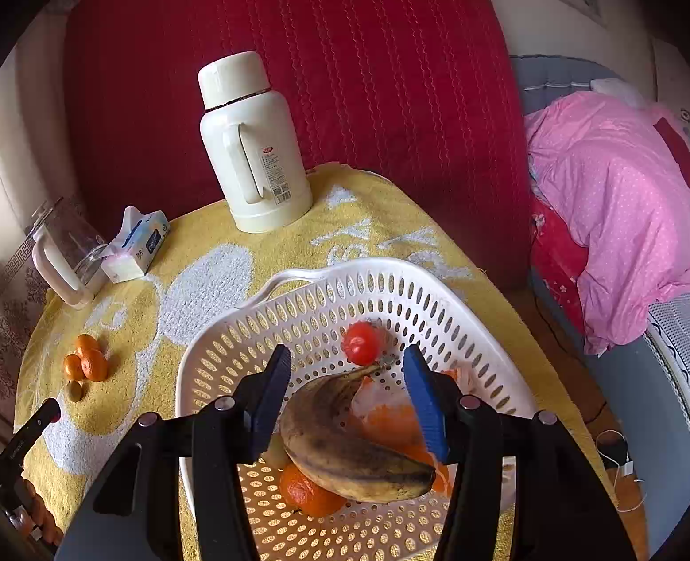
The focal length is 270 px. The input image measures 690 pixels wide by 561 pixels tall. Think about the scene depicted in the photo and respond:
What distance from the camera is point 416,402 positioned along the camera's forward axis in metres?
0.094

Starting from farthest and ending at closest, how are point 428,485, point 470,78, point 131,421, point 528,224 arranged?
point 528,224
point 470,78
point 131,421
point 428,485

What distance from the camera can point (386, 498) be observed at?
0.268 feet

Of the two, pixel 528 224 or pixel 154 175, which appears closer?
pixel 154 175

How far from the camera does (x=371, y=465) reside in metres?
0.088

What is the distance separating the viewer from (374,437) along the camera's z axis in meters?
0.118

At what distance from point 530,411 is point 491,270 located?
108.8 cm

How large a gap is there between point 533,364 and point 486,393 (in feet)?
0.306

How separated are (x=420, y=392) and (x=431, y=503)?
9.8 cm

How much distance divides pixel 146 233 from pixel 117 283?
10.7 centimetres

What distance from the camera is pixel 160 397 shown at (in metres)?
0.198

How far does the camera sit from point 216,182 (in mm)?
787

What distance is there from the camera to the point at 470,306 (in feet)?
0.744

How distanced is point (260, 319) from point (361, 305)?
7.0 cm

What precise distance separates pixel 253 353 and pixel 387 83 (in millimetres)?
870

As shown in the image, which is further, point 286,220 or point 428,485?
point 286,220

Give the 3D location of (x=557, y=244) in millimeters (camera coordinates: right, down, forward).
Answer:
(829, -143, 820)

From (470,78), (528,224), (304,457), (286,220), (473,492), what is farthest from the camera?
(528,224)

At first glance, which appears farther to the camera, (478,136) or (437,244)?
(478,136)

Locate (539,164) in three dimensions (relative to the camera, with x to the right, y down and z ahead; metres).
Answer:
(0.815, -0.488, 0.851)

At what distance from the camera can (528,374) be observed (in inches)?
6.68

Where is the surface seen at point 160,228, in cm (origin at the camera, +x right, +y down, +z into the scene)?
(-33.0, -9.4, 40.0)

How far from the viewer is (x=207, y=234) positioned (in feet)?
1.285
